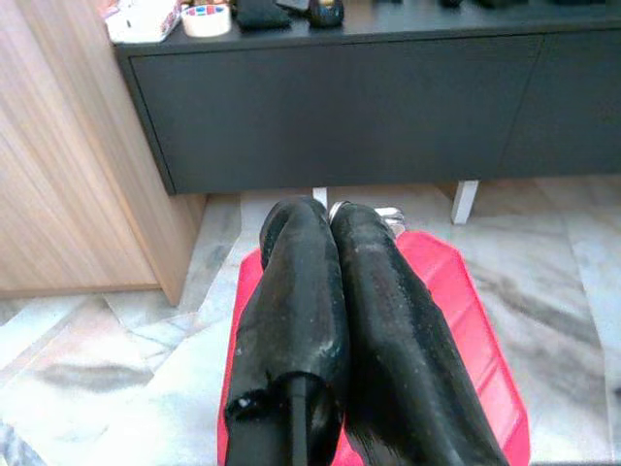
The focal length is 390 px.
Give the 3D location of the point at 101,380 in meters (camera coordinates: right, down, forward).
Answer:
(-0.447, 0.335, 0.846)

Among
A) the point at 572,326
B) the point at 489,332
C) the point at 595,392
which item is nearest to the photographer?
the point at 489,332

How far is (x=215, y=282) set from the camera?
1.029 m

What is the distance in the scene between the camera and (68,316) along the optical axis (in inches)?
38.39

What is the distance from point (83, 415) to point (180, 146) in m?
0.593

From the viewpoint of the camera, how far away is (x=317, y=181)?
93.3 cm

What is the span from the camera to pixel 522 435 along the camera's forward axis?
0.326 m

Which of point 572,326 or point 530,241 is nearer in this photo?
point 572,326

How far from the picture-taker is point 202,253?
111.0 cm

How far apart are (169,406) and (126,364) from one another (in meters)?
0.154

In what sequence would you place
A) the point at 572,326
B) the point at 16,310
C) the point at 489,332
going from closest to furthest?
the point at 489,332
the point at 572,326
the point at 16,310

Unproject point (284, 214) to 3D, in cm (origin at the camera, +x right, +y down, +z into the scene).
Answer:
(-0.5, -0.3, 8.6)

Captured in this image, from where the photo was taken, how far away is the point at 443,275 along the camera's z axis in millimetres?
433

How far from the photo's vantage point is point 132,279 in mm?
910

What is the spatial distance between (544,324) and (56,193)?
1067 mm

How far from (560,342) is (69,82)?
3.524 feet

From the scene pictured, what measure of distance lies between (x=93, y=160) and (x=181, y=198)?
35.6cm

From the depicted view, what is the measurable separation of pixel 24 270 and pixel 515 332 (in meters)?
1.122

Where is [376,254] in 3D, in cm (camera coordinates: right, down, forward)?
(1.2, 0.5, 6.8)

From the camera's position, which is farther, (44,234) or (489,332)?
(44,234)

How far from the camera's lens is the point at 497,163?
90.3cm

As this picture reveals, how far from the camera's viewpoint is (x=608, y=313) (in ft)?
2.962

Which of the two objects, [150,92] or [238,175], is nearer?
[150,92]
